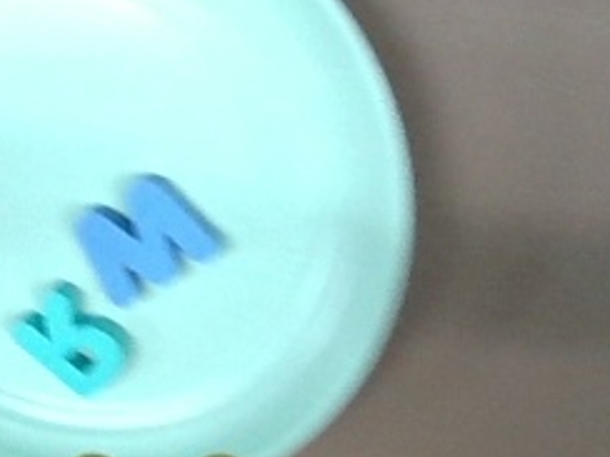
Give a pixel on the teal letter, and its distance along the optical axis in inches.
(71,335), 12.0in
